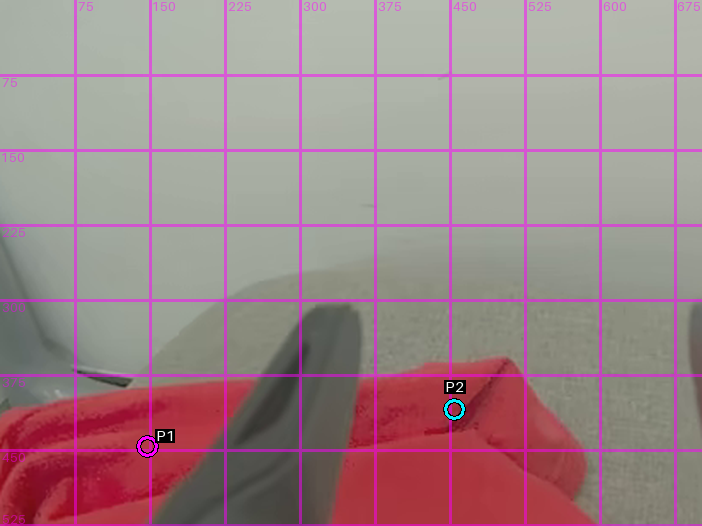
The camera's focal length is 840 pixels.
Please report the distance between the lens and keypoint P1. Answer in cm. 23.8
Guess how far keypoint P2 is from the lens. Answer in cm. 26.2
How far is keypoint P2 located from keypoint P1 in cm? 8.8
